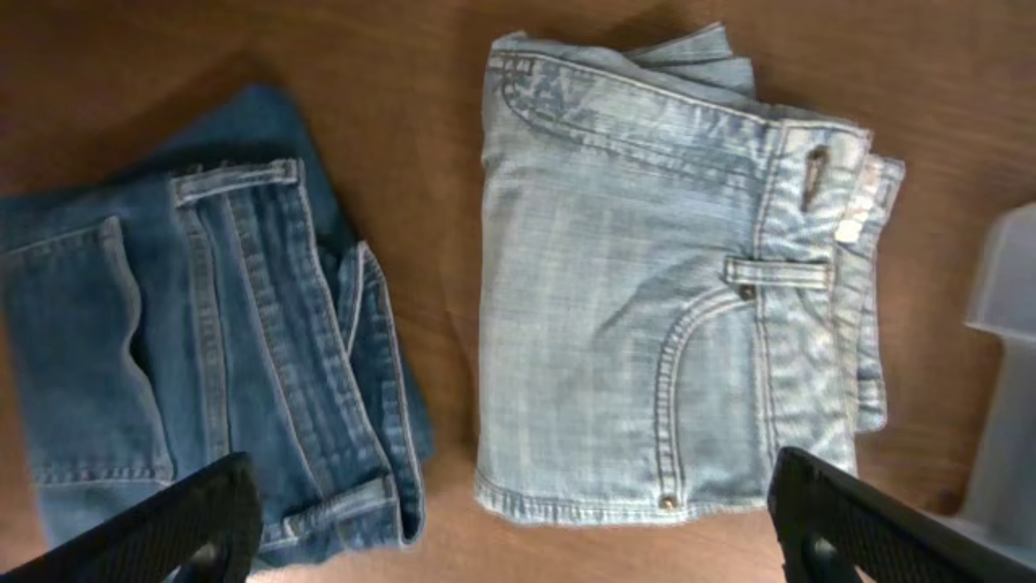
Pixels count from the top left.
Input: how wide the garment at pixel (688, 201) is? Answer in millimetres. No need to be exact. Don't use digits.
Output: two hundred millimetres
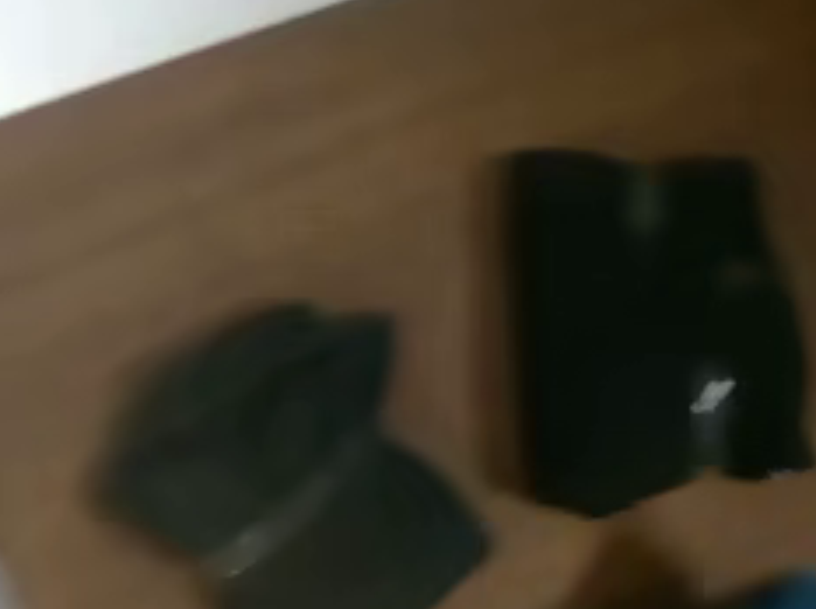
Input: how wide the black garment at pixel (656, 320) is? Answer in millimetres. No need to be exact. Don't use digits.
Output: one hundred twenty-six millimetres
